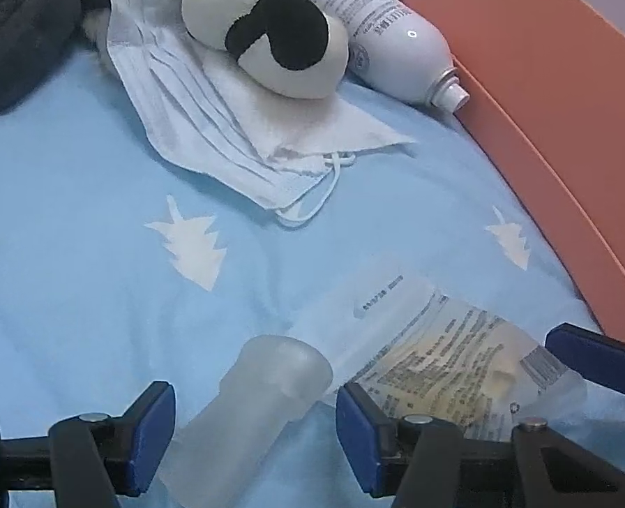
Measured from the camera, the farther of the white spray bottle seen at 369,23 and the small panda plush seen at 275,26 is the white spray bottle.
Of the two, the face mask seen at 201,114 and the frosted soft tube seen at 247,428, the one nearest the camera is the frosted soft tube.
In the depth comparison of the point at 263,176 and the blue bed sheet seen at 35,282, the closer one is the blue bed sheet seen at 35,282.
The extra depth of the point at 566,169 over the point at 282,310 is 5.9 centimetres.
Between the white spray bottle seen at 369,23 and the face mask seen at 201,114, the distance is 12.3 centimetres.
